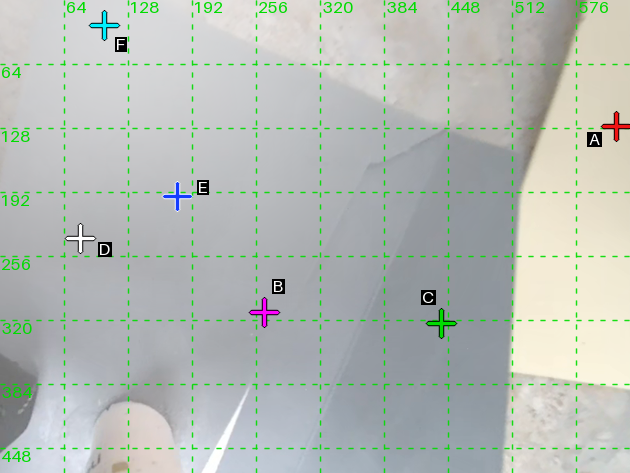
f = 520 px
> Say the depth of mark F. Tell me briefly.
Roughly 13.0 cm.
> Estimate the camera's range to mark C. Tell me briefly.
16.9 cm or so.
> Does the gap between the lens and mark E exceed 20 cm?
No
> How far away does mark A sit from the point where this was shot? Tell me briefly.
Somewhere near 17.9 cm.
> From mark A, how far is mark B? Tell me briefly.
Best guess: 10.1 cm.
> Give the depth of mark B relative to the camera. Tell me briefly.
Maybe 14.9 cm.
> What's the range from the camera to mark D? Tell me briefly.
I'd estimate 13.0 cm.
